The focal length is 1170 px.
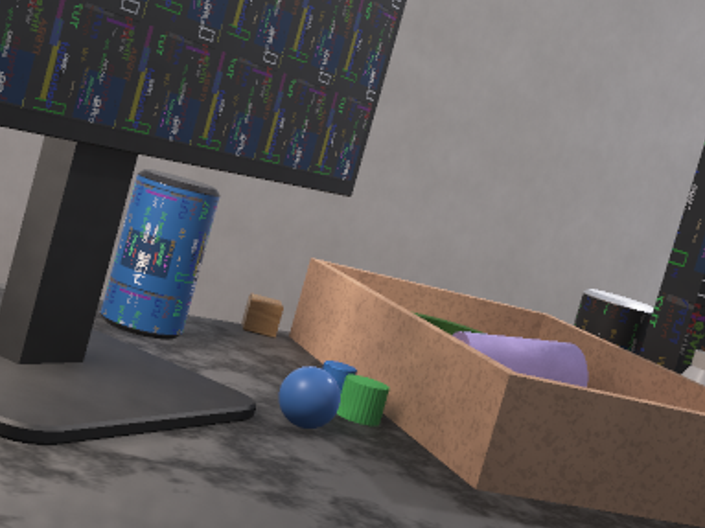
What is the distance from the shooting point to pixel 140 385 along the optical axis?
0.706 meters

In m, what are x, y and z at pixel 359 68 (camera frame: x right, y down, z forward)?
(0.005, -0.148, 0.882)

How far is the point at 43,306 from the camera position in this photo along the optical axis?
2.223 ft

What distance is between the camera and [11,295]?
2.229 ft

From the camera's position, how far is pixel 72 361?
714mm

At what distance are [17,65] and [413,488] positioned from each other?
1.069 ft

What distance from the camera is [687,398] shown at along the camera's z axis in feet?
3.095

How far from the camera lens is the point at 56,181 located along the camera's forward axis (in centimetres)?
66.7

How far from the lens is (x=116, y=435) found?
62.1cm

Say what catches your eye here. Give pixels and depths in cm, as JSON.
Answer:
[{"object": "cap", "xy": [363, 400], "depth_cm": 81.1}, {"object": "cube", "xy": [262, 315], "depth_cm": 103.7}, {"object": "ball", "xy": [310, 398], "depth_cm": 73.6}]

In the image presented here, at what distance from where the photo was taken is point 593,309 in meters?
1.145

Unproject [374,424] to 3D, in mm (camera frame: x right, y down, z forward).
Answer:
(15, 112, 819)
